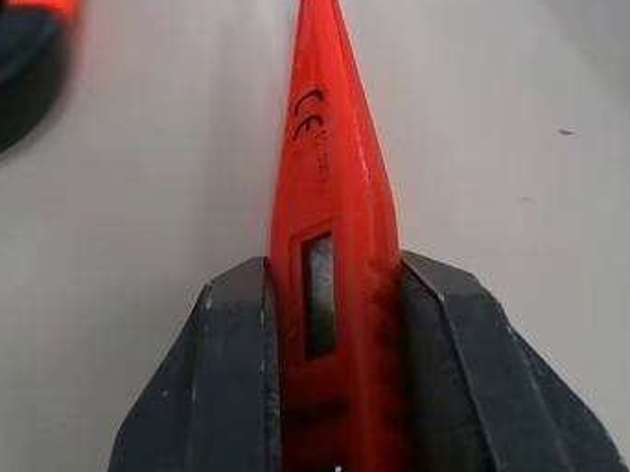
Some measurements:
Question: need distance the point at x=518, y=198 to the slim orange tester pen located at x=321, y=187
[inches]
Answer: 1.5 in

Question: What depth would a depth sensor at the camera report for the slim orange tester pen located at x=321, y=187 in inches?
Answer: 3.7 in

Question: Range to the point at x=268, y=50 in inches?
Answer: 5.0 in

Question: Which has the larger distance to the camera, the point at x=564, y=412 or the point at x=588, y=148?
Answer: The point at x=588, y=148

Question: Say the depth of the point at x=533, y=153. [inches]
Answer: 4.7 in

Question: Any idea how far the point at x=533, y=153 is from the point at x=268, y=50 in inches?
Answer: 1.9 in

